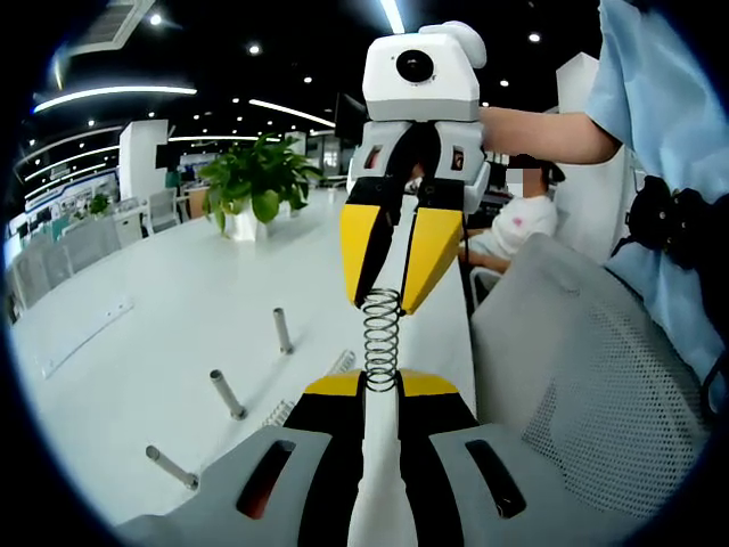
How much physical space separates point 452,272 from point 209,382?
46.3 cm

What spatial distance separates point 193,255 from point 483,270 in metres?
0.98

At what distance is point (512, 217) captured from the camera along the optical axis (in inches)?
36.62

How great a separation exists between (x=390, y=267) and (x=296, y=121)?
6336mm

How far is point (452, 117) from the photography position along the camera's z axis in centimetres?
13.0

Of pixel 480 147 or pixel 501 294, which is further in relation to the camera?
pixel 501 294

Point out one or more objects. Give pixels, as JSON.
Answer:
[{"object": "chair", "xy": [592, 377]}]

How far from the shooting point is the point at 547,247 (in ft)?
0.76

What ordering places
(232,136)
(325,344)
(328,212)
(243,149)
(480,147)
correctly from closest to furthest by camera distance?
(480,147) < (325,344) < (243,149) < (328,212) < (232,136)

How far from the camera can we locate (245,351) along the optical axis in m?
0.25

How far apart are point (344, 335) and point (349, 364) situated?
0.06 meters

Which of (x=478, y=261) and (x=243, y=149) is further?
(x=478, y=261)

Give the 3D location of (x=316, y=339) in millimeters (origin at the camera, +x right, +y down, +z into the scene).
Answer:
(-73, 91, 286)

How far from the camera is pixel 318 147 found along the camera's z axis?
5.36 meters

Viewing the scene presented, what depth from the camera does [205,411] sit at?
0.521ft

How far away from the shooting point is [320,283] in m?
0.42

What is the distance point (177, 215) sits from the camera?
2285mm

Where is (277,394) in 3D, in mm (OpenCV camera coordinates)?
(-96, 127, 200)
